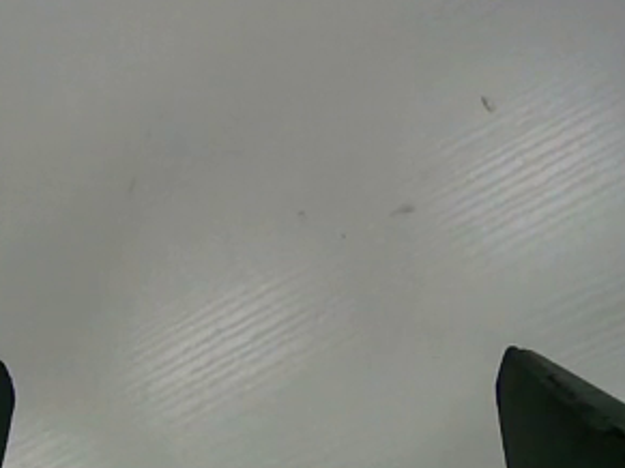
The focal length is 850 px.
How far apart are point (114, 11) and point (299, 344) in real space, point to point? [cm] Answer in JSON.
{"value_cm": 17.9}
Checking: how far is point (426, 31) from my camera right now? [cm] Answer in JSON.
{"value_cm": 36.9}
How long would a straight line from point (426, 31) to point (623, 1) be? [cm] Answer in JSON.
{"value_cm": 8.0}
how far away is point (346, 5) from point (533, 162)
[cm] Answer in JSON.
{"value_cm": 10.6}
